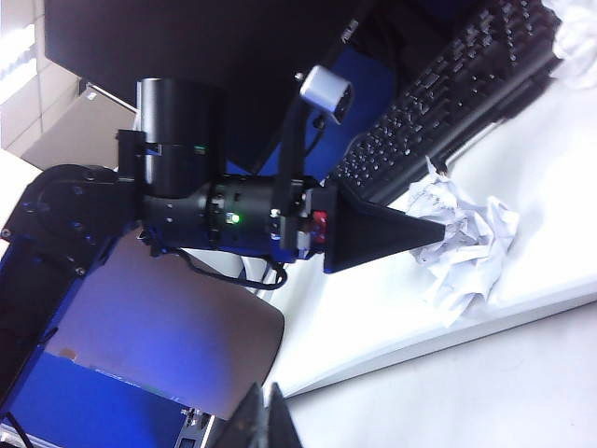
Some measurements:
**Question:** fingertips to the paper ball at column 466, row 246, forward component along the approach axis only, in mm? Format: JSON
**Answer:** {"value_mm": 163}

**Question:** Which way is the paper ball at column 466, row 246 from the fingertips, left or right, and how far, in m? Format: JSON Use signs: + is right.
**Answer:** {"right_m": 0.109}

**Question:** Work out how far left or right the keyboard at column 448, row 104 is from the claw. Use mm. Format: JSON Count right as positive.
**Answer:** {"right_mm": 148}

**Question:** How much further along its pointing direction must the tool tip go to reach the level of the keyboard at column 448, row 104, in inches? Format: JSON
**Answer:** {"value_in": 14.7}

